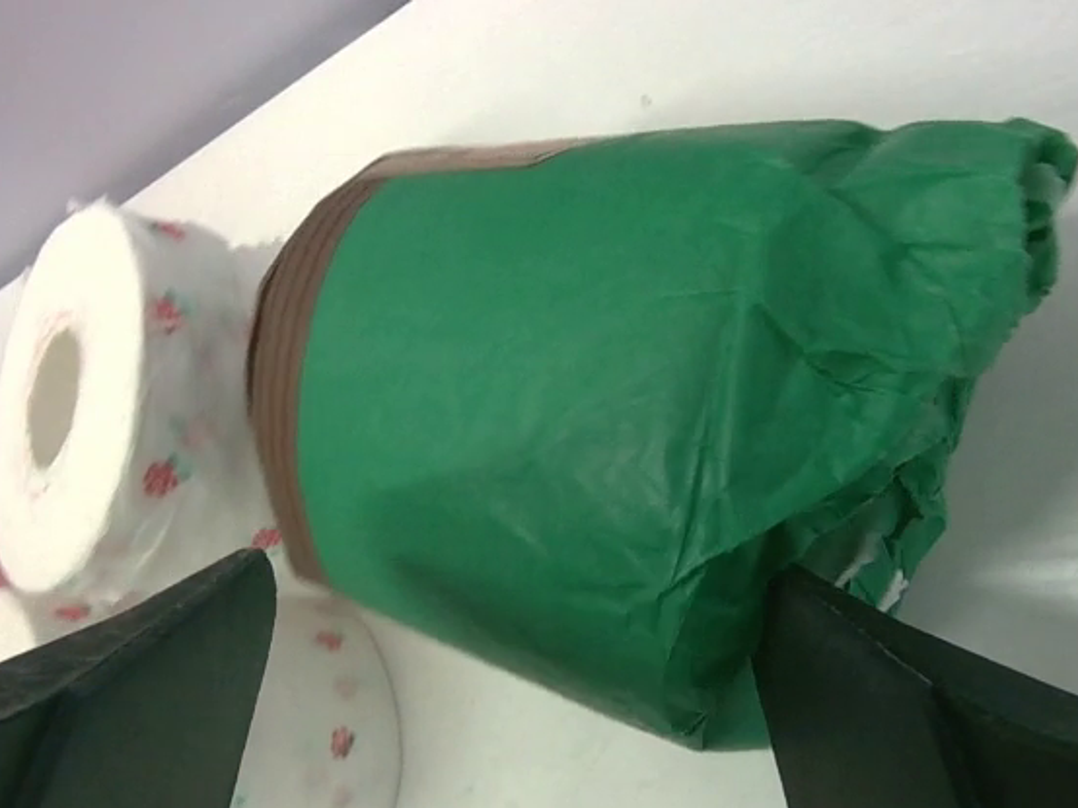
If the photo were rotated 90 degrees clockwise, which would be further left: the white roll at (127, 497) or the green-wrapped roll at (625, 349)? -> the white roll
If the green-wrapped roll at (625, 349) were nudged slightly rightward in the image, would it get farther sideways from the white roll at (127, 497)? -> yes
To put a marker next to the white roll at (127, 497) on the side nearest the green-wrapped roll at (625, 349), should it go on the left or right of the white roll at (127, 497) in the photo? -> right
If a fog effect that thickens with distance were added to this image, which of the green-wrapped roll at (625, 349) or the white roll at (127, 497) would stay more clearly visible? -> the green-wrapped roll
